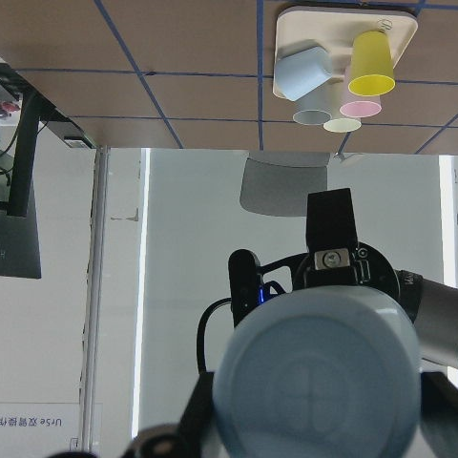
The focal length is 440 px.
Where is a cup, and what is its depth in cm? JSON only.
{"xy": [303, 71], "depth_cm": 76.7}
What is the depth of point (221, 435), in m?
0.129
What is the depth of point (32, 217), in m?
1.195
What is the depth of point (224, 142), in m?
1.281
